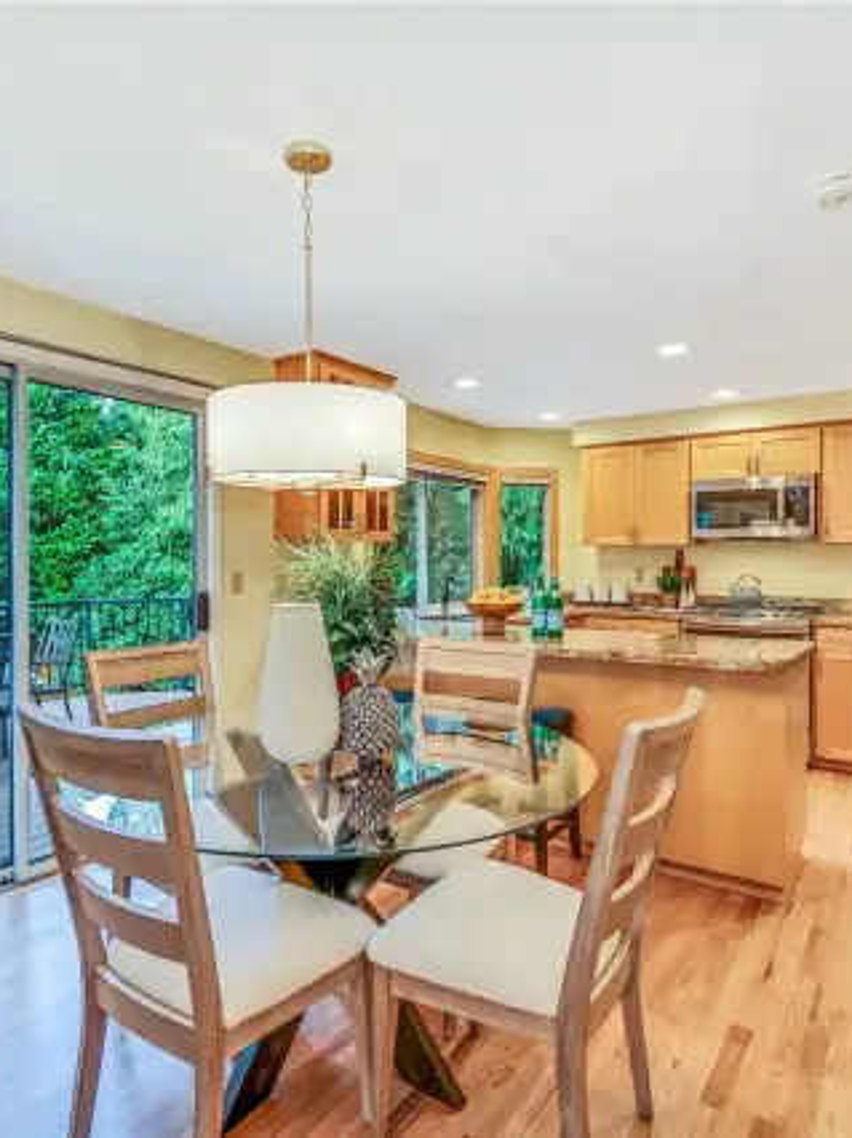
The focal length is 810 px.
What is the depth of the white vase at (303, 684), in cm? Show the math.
Edges: (299, 602), (298, 765)
Actual size ≈ 40.5 cm
Size in the image = √((299 - 298)² + (765 - 602)²) = 163 px
Depth = focal length × actual size / size in the image = 810 × 40.5 / 163 = 201.3 cm
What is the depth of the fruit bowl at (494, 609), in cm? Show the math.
Edges: (466, 604), (521, 609)
Actual size ≈ 27.4 cm
Size in the image = √((521 - 466)² + (609 - 604)²) = 55 px
Depth = focal length × actual size / size in the image = 810 × 27.4 / 55 = 403.5 cm
